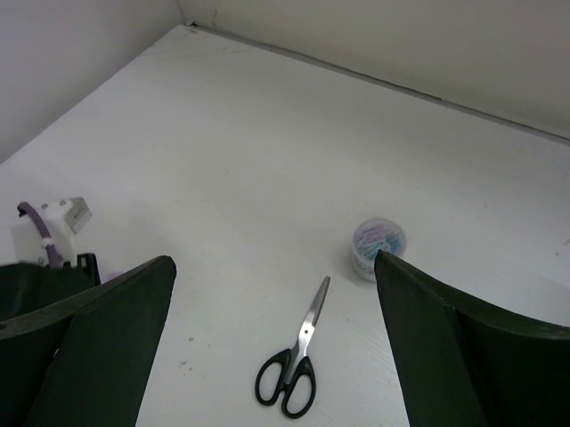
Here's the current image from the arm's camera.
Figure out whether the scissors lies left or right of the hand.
right
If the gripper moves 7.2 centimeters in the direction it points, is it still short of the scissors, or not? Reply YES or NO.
NO.
